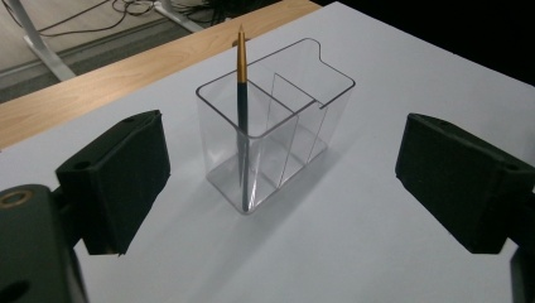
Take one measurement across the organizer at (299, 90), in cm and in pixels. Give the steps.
Physical size ~ 14.4 cm
Edges: (205, 166), (326, 63)
Size in pixels = sqrt((326 - 205)**2 + (166 - 63)**2) = 159 px
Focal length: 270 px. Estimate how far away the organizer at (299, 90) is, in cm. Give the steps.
Depth = focal length * physical size / size in pixels = 270 * 14.4 / 159 = 24.5 cm
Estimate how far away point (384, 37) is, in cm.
48.7
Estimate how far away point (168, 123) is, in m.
0.303
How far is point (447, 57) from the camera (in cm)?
46.5
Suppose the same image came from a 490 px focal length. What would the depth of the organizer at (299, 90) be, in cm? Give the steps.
Depth = focal length * physical size / size in pixels = 490 * 14.4 / 159 = 44.4 cm
